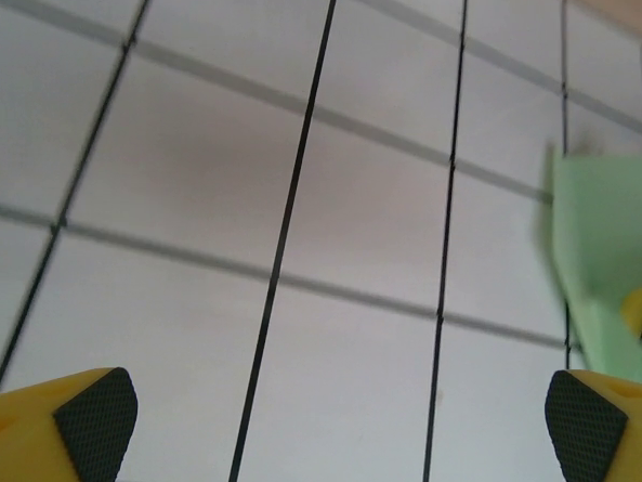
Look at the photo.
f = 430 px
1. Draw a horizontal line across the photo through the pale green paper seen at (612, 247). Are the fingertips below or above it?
below
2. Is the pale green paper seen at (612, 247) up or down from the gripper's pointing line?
down
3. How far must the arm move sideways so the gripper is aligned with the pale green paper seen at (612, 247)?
right 19.8 cm
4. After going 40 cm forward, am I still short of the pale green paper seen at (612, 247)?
nope
